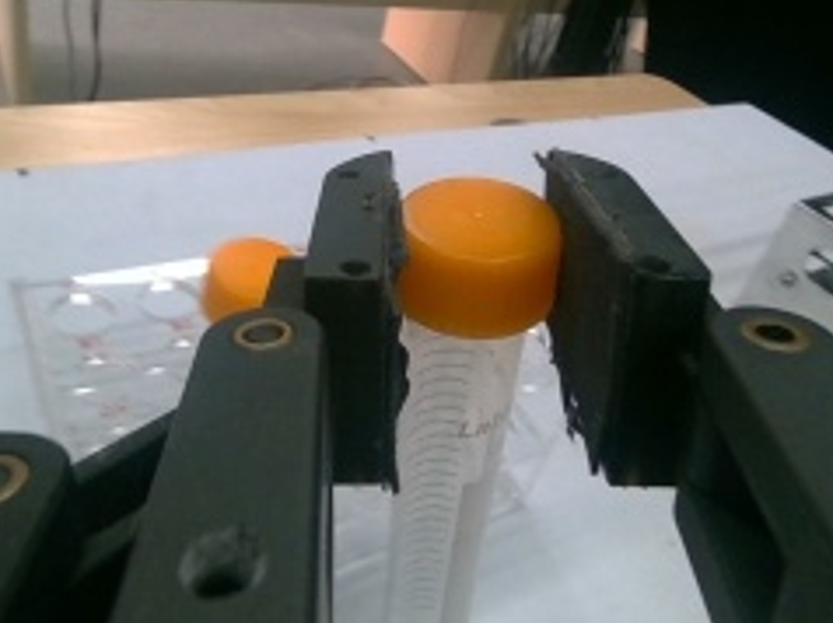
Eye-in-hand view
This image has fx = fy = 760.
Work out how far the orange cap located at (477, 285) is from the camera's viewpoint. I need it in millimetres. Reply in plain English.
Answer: The estimated depth of the orange cap located at (477, 285) from the camera is 95 millimetres.
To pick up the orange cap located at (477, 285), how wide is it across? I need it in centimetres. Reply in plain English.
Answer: The estimated width of the orange cap located at (477, 285) is 1.9 centimetres.
